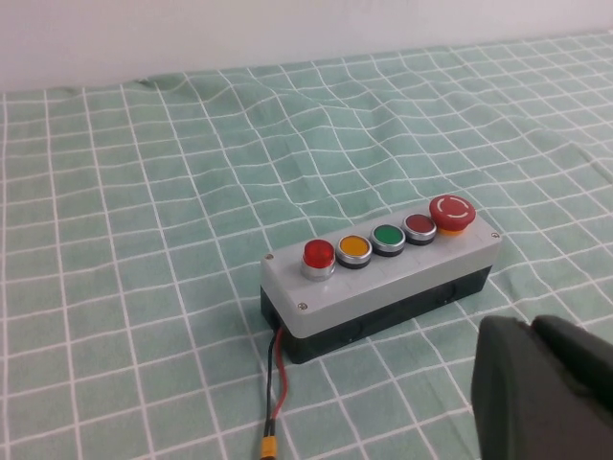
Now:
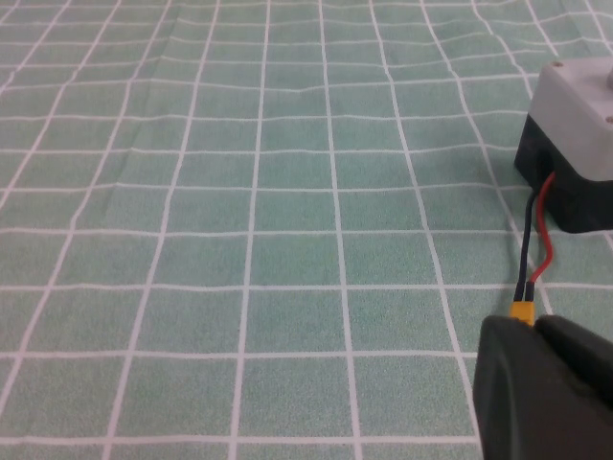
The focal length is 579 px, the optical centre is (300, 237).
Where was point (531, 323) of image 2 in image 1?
[273, 453]
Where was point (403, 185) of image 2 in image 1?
[185, 349]
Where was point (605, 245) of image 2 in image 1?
[320, 369]
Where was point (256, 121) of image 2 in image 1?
[62, 309]
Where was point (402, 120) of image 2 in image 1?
[179, 284]
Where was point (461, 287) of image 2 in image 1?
[231, 430]
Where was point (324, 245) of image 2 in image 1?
[133, 421]
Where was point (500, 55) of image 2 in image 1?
[245, 207]
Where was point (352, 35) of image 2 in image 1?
[130, 199]
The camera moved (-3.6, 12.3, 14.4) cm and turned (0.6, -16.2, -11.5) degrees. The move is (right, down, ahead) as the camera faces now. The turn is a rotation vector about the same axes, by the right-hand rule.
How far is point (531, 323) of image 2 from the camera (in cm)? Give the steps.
In image 1: (273, 453)
Lens distortion: small
With the camera's turn undone = (273, 453) rotated by (-0.6, 16.2, 11.5) degrees = (394, 470)
Disparity in y = 470 - 323 = 147 px
Pixels from centre = 470 - 237 = 233 px
Depth = (focal length * move down - pixels from centre * move ahead) / disparity = (579 * 12.3 - 233 * 14.4) / 147 = (7121.7 - 3355.2) / 147 = 3766.5 / 147 = 25.6 cm
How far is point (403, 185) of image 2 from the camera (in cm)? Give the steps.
In image 1: (185, 349)
Lens distortion: small
With the camera's turn undone = (185, 349) rotated by (-0.6, 16.2, 11.5) degrees = (329, 344)
Disparity in y = 344 - 185 = 159 px
Pixels from centre = 344 - 237 = 107 px
Depth = (focal length * move down - pixels from centre * move ahead) / disparity = (579 * 12.3 - 107 * 14.4) / 159 = (7121.7 - 1540.8) / 159 = 5580.9 / 159 = 35.1 cm
